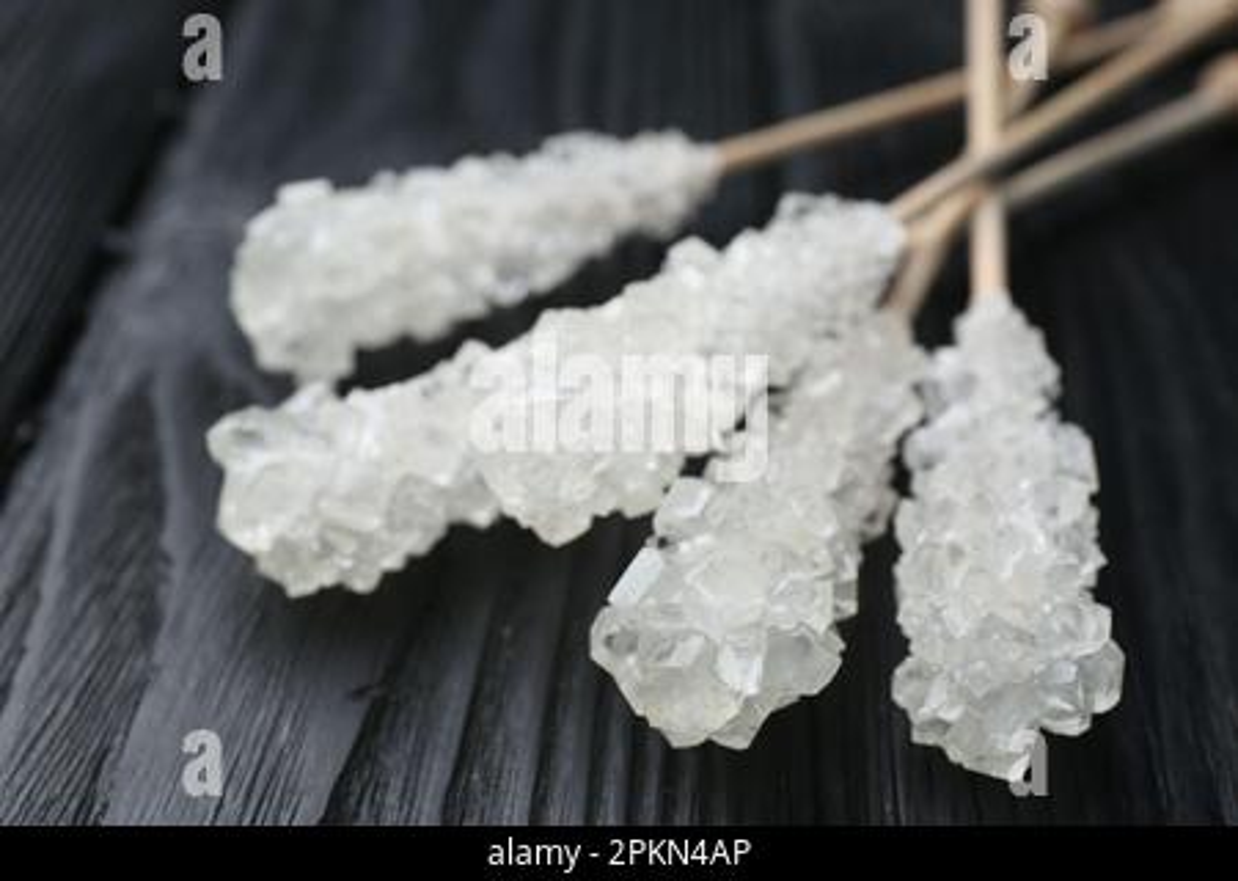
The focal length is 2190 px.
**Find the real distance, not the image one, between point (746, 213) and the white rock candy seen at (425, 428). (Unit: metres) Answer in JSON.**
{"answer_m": 0.067}

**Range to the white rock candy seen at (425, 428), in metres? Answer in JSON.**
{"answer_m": 0.210}

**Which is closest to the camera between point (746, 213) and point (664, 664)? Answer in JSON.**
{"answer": "point (664, 664)"}

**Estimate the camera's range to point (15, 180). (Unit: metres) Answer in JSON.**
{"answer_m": 0.251}

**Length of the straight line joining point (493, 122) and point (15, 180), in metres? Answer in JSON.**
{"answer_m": 0.059}

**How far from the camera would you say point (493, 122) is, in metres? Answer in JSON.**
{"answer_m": 0.273}

